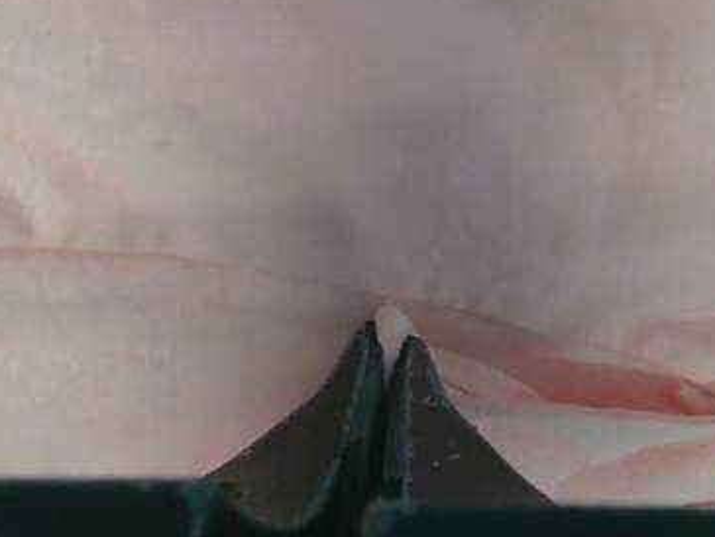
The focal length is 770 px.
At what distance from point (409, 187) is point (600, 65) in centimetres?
4.3

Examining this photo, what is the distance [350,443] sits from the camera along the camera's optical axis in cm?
9.1

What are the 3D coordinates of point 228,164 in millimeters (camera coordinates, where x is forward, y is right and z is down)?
(136, -22, -18)

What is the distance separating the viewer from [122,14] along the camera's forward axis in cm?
12.3

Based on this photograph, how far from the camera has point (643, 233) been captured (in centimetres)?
15.4

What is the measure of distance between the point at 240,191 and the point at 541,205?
58mm

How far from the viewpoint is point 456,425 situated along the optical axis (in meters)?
0.097

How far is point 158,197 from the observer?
137 millimetres

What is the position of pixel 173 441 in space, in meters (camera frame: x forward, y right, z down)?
(0.158, -0.037, 0.035)

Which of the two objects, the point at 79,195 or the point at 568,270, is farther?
the point at 568,270

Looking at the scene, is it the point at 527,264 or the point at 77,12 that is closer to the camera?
the point at 77,12

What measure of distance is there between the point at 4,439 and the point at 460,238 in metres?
0.094

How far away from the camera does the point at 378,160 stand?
0.468ft

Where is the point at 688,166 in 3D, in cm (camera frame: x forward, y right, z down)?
(15.0, 6.7, -2.1)

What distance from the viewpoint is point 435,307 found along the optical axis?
155 millimetres

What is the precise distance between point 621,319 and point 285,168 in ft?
0.260

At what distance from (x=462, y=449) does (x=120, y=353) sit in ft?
0.270

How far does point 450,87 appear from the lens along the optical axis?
13.9cm

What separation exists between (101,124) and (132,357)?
4.5 centimetres

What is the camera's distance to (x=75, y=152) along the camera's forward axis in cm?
13.1
